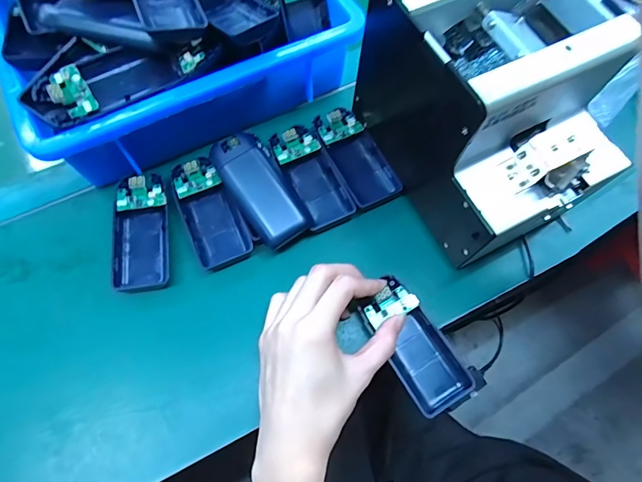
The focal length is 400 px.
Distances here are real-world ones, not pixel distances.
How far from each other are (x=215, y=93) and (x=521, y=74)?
0.223 meters

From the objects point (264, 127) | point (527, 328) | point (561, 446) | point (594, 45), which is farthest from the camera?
point (527, 328)

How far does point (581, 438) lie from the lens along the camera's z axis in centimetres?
95.9

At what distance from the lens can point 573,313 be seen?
1050mm

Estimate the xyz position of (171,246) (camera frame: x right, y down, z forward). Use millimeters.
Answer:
(-126, 5, 336)

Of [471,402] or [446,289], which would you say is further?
[471,402]

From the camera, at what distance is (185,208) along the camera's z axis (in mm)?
345

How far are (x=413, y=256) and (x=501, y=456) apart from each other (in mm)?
228

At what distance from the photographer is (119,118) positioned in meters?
0.302

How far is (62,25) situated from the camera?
11.99 inches

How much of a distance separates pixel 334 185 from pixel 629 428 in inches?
44.19

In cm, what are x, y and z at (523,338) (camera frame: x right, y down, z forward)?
(54.3, 26.2, 107.5)

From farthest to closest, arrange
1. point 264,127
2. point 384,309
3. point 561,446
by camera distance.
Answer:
point 561,446, point 264,127, point 384,309

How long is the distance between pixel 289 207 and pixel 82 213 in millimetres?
189

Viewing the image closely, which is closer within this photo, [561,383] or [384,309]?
[384,309]

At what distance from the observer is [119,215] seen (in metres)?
0.339

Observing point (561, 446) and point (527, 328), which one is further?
point (527, 328)

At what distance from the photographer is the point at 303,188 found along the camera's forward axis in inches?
14.52

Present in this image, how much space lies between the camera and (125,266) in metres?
0.325

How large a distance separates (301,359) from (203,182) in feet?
0.590

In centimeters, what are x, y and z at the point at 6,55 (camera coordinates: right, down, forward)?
(-24.5, -14.4, 30.9)

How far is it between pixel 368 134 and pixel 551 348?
975 millimetres

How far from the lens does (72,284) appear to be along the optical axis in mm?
329
